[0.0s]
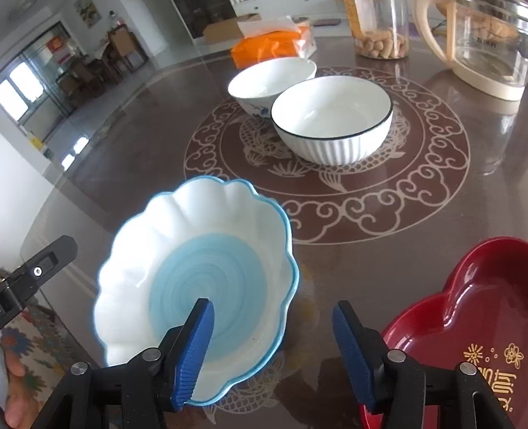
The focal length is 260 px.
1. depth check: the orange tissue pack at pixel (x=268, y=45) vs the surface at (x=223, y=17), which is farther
The surface at (x=223, y=17) is further away.
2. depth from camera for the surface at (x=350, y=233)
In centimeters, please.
Roughly 20.3 centimeters from the viewpoint.
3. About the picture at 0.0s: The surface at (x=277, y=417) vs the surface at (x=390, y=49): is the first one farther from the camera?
no
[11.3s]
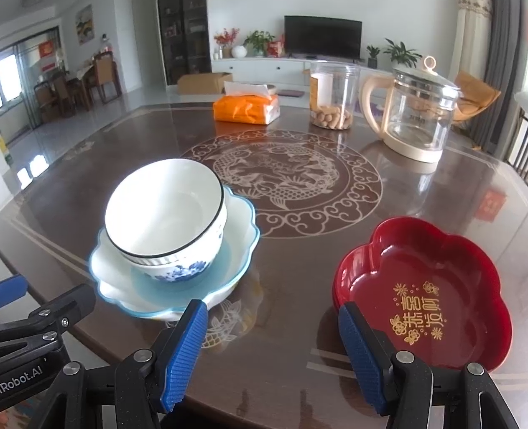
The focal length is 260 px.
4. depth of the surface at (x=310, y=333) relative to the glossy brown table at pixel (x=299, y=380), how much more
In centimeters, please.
Around 3.2 centimeters deeper.
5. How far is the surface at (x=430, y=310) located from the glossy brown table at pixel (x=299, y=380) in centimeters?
That's roughly 13.7 centimeters.
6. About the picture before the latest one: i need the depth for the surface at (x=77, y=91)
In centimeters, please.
It's roughly 355.9 centimeters from the lens.
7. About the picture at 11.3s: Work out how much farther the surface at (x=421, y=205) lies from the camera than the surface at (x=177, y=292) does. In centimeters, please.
11.1 centimeters.
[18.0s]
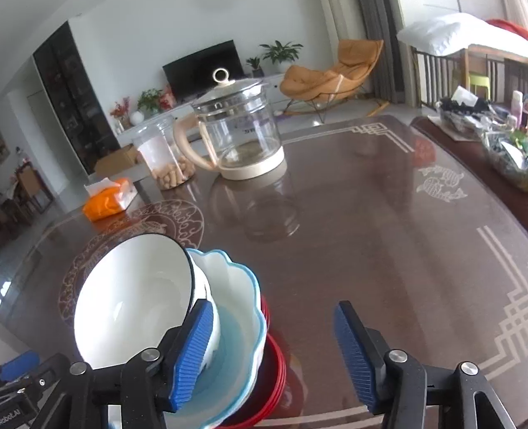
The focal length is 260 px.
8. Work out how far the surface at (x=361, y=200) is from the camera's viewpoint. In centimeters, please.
36.6 centimeters.
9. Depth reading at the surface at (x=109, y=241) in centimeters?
I'd say 49.5 centimeters.
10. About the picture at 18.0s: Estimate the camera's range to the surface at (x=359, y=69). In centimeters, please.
Maybe 175.7 centimeters.
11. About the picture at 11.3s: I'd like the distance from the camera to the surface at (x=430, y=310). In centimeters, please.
19.2 centimeters or so.
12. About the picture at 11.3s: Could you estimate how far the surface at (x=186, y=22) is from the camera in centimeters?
The depth is 260.1 centimeters.
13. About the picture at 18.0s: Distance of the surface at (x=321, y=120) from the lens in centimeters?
The surface at (x=321, y=120) sits about 205.6 centimeters away.
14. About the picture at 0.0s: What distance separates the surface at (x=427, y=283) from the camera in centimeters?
Maybe 15.9 centimeters.
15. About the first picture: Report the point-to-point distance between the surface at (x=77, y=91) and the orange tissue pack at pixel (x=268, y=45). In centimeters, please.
roughly 519.7 centimeters
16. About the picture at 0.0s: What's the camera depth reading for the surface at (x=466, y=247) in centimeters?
Its depth is about 16.1 centimeters.
